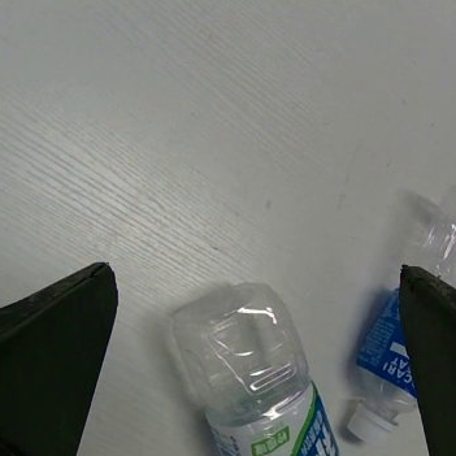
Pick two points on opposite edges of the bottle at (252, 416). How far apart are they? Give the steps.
Real size ≈ 6.9 cm
Edge pixels: (212, 431), (318, 392)
Size in the image = √((318 − 212)² + (431 − 392)²) = 113 px
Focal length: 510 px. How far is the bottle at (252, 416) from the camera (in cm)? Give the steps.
Distance = focal length × real size ÷ size in the image = 510 × 6.9 ÷ 113 = 31.1 cm
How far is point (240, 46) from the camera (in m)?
0.373
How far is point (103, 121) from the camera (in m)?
0.323
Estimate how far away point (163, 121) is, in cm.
34.1
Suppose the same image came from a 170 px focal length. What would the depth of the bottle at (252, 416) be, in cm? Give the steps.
Distance = focal length × real size ÷ size in the image = 170 × 6.9 ÷ 113 = 10.4 cm
